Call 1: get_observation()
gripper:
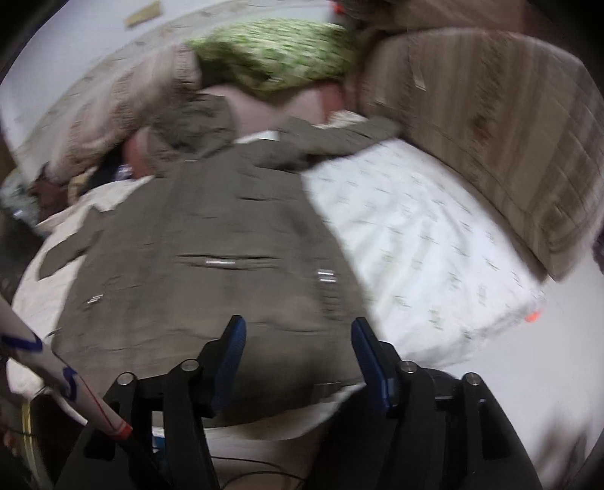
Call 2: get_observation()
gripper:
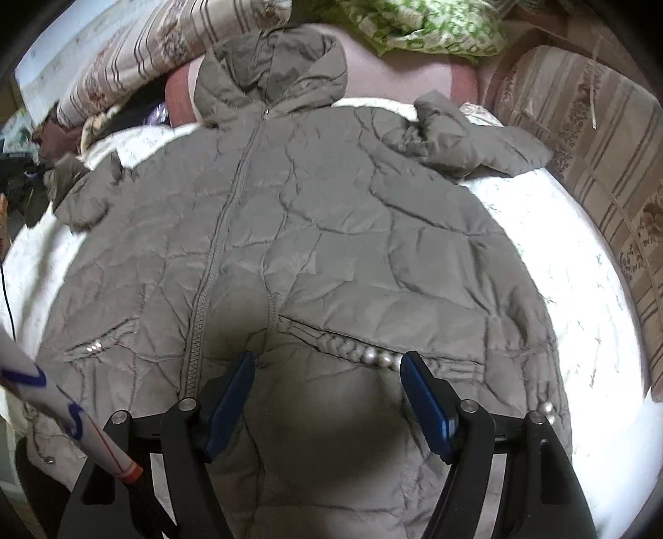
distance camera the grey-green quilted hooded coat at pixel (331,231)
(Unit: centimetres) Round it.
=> 20
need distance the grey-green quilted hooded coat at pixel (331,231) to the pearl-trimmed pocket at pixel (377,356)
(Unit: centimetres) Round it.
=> 11
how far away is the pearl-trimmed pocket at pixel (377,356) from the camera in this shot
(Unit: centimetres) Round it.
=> 15
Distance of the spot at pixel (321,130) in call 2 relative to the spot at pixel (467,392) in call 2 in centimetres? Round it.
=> 36
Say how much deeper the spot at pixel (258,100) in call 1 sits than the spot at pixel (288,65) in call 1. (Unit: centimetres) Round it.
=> 12
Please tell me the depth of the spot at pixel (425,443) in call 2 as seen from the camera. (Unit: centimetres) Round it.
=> 12
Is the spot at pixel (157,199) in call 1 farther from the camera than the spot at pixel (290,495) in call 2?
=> Yes
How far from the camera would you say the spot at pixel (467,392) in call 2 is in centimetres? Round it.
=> 13
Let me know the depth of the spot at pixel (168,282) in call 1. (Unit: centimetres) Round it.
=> 25
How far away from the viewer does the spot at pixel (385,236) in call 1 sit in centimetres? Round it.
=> 29
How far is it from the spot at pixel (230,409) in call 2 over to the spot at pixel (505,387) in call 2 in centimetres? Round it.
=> 16
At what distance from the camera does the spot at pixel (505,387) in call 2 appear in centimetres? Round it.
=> 13
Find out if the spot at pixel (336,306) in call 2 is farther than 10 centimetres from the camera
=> Yes
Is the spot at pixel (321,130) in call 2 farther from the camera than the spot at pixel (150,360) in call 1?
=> Yes
